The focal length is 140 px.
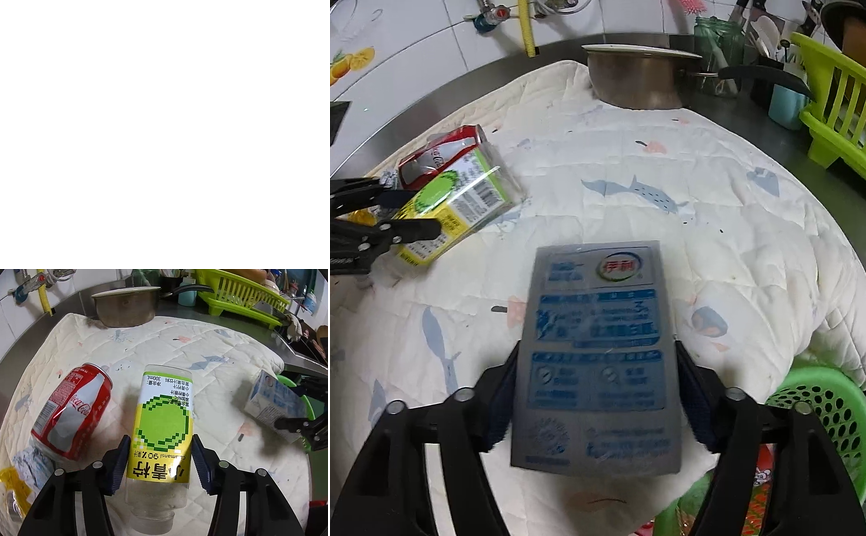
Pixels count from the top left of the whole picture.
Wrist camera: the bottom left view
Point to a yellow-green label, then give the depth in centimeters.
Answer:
[162, 427], 11.3 centimeters

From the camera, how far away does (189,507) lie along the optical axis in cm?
11.6

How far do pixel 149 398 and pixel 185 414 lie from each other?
3.5 centimetres

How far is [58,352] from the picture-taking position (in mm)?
230

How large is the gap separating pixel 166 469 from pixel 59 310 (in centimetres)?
42.3

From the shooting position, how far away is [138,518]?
10.7cm

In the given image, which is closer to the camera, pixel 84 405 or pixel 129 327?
pixel 84 405

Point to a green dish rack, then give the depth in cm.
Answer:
(237, 296), 31.0 cm

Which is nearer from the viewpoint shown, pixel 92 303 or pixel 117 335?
pixel 117 335

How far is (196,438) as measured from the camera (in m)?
0.111

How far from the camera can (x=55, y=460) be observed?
0.095 metres

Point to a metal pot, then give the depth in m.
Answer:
(126, 309), 0.258 m

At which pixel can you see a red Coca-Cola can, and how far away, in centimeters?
(72, 410), 11.2 centimeters

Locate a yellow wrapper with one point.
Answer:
(12, 479)

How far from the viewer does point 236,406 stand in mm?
185

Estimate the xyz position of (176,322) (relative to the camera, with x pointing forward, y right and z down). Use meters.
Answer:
(0.315, 0.033, -0.207)

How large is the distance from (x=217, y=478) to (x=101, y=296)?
1.193 ft

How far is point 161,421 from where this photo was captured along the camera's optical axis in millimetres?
115

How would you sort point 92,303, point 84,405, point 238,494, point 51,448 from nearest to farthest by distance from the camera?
point 238,494, point 51,448, point 84,405, point 92,303

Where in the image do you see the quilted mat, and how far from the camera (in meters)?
[204,347], 0.256 meters

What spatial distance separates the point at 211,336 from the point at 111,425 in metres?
0.280

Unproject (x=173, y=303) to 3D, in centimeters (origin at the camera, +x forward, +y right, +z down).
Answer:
(43.8, 3.9, -38.6)

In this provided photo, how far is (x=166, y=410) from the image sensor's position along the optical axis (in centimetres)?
12.0
